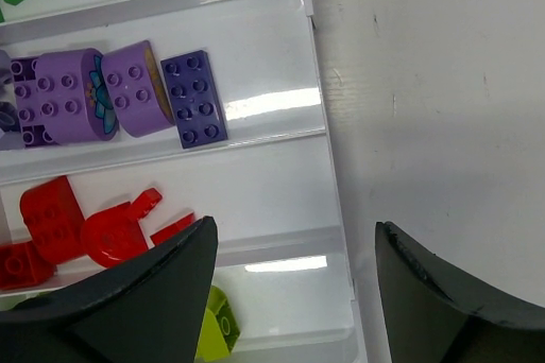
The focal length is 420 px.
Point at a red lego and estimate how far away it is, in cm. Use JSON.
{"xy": [49, 207], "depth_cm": 29.6}
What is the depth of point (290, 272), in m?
0.31
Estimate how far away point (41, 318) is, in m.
0.06
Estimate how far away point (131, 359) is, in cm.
8.3
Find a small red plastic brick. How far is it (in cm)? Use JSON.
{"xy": [18, 265], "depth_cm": 30.5}
